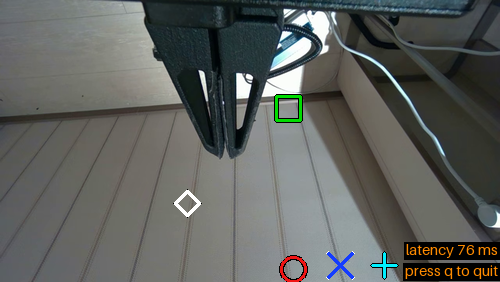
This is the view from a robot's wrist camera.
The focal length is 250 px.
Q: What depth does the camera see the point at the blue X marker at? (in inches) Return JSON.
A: {"value_in": 21.3}
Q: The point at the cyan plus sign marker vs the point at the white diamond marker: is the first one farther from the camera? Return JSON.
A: {"value": false}
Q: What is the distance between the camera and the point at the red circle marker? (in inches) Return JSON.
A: {"value_in": 21.0}
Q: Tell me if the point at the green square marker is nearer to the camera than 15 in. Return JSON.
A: {"value": false}
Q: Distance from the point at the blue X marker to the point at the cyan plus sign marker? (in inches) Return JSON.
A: {"value_in": 3.9}
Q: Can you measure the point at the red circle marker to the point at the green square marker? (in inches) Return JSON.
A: {"value_in": 23.4}
